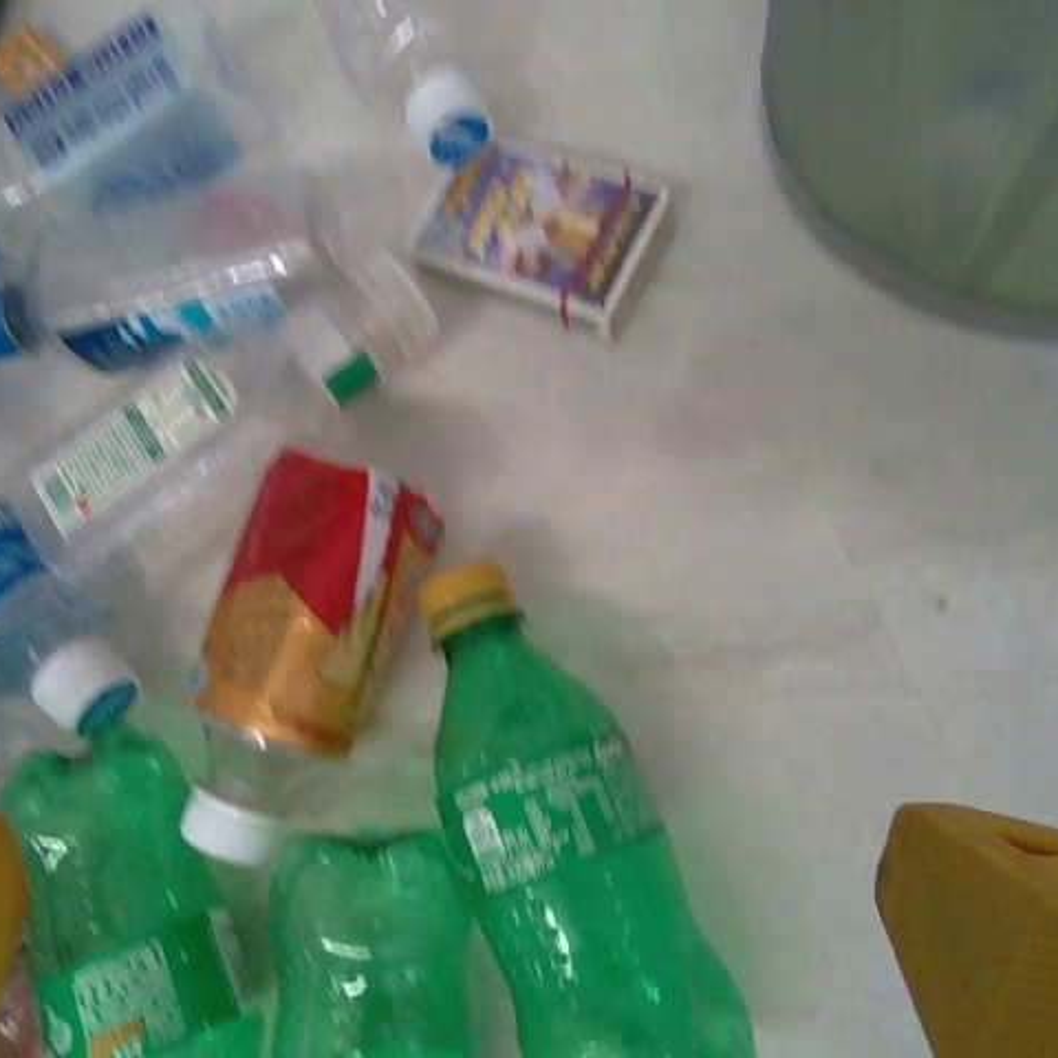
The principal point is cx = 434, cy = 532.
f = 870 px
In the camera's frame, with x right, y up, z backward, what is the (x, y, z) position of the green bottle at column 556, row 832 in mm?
32, -79, -227

